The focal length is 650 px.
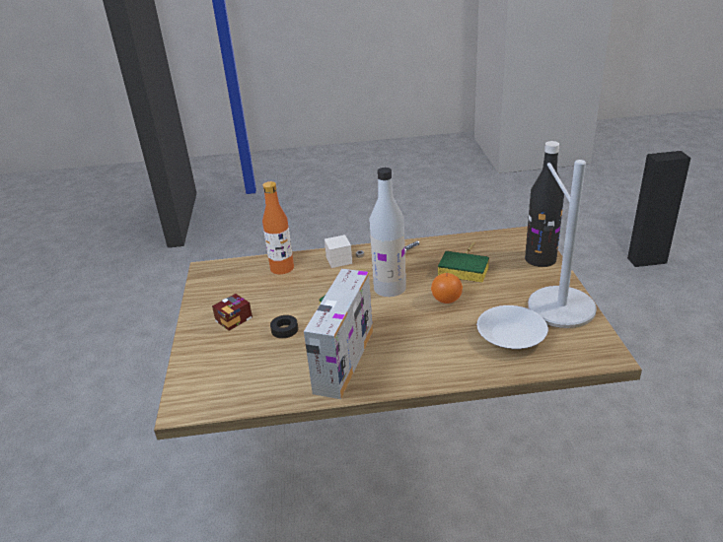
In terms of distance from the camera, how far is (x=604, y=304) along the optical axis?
2.525m

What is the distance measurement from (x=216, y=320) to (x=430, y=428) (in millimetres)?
888

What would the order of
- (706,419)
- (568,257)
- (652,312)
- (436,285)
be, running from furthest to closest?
(652,312) > (706,419) > (436,285) > (568,257)

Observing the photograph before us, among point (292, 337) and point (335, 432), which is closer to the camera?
point (292, 337)

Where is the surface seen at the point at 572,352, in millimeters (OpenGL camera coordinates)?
(424, -163, -1307)

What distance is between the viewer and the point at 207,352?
4.527 feet

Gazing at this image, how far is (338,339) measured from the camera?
1180mm

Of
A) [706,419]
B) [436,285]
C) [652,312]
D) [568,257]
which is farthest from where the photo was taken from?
[652,312]

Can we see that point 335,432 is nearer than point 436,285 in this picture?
No

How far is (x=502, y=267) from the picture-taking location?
1579 millimetres

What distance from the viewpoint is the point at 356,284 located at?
1282 millimetres

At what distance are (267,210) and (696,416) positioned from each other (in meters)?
1.480

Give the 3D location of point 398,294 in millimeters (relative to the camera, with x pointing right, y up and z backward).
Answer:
(87, -54, -1509)

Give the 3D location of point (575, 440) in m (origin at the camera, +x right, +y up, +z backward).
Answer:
(0.649, -0.513, -1.976)

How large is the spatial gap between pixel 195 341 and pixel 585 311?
839mm

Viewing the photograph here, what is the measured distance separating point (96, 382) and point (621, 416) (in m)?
1.785

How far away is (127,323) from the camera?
2.619 meters

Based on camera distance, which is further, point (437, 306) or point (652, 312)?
point (652, 312)

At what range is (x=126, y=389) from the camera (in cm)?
229.3

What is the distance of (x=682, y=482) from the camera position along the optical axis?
182.5 centimetres

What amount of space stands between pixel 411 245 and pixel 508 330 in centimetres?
38.7

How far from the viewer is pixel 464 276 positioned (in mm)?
1538

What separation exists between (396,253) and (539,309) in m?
0.333
